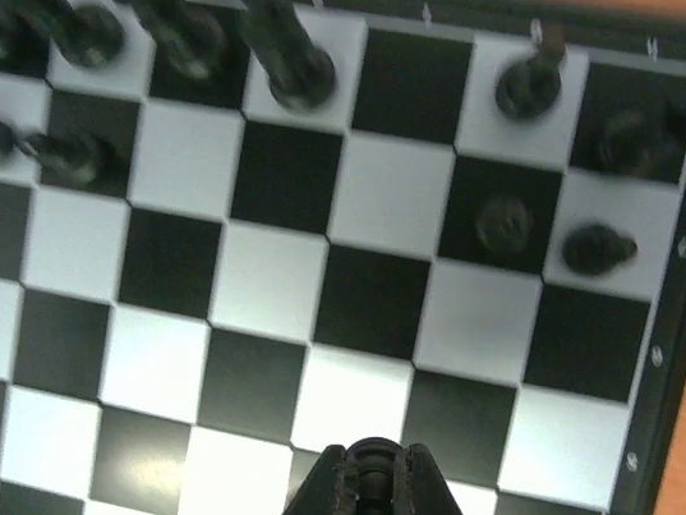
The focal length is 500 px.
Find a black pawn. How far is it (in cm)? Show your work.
Position in the image: (594, 249)
Edges: (587, 226), (609, 271)
Apparent span = sqrt((609 - 587)^2 + (271 - 226)^2) = 50 px
True span ≈ 1.4 cm
Distance from the camera = focal length * true span / apparent span = 500 * 1.4 / 50 = 14.0 cm
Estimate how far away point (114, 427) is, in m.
0.16
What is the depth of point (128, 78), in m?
0.15
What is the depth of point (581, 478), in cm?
14.6
